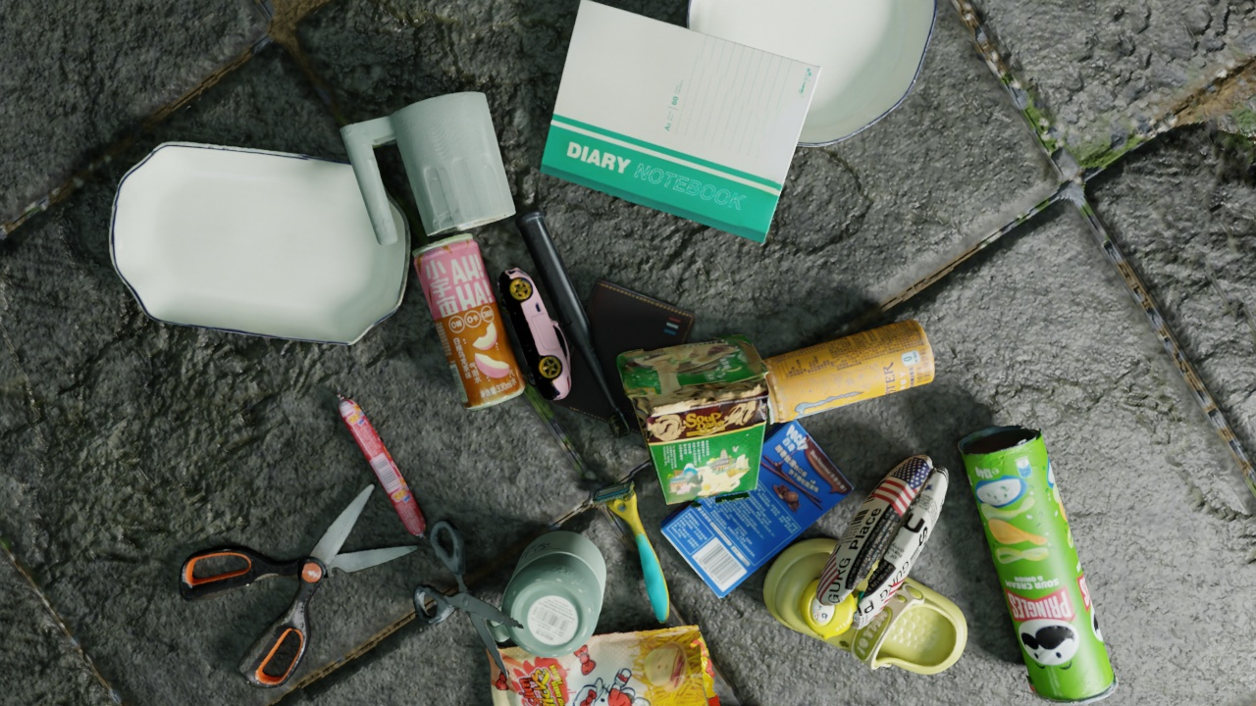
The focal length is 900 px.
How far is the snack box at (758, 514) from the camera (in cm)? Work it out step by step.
Opposite edges: (686, 563), (823, 450)
Real span ≈ 15.9 cm
Span in pixels = √((823 − 686)² + (563 − 450)²) = 178 px
Depth = focal length × real span ÷ span in pixels = 900 × 15.9 ÷ 178 = 80.4 cm
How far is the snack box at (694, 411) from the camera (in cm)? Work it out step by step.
Opposite edges: (690, 342), (690, 501)
Real span ≈ 13.4 cm
Span in pixels = 501 − 342 = 159 px
Depth = focal length × real span ÷ span in pixels = 900 × 13.4 ÷ 159 = 75.8 cm
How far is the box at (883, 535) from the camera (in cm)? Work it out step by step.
Opposite edges: (930, 457), (815, 628)
Real span ≈ 17.4 cm
Span in pixels = √((930 − 815)² + (628 − 457)²) = 206 px
Depth = focal length × real span ÷ span in pixels = 900 × 17.4 ÷ 206 = 76.0 cm
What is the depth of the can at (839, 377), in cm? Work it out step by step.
Opposite edges: (768, 391), (931, 348)
Real span ≈ 14.6 cm
Span in pixels = √((931 − 768)² + (391 − 348)²) = 169 px
Depth = focal length × real span ÷ span in pixels = 900 × 14.6 ÷ 169 = 77.8 cm
